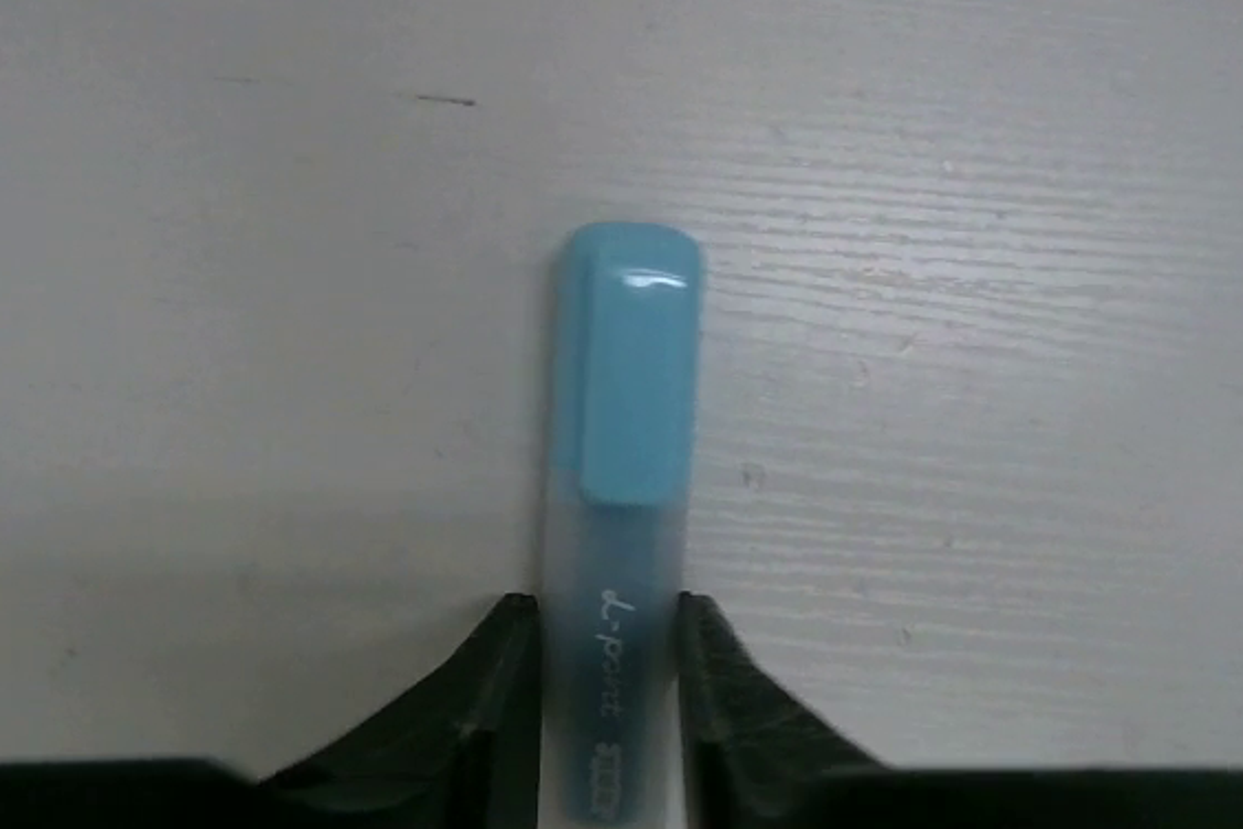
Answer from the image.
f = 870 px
Determine the physical width of the blue-capped highlighter at (629, 274). Use mm.
Answer:
23 millimetres
What's your best estimate of how long the blue-capped highlighter at (629, 274) is in mm?
Answer:
102 millimetres
